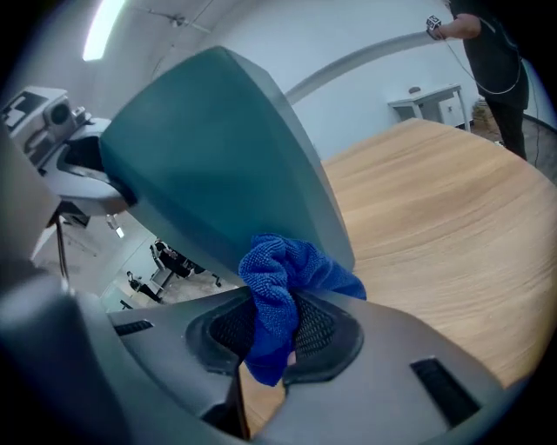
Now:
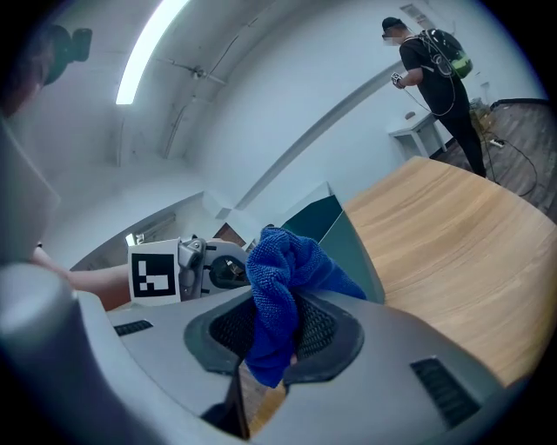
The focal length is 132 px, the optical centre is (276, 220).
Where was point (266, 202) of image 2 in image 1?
hidden
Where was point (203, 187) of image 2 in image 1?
hidden
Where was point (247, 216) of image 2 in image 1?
hidden
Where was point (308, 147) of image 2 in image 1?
[296, 103]
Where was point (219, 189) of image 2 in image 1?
hidden
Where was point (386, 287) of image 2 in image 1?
[358, 250]
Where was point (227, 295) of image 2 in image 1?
on the gripper
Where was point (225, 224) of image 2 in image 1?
hidden
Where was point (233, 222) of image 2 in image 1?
hidden
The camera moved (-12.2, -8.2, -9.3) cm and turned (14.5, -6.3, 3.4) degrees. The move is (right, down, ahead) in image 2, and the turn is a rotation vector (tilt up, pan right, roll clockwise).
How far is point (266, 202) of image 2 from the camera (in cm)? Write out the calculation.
Match in image 1: hidden, so can't triangulate
Depth by eye ~ 250.3 cm
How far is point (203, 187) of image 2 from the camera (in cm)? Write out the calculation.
Match in image 1: hidden, so can't triangulate
Depth by eye ~ 245.3 cm
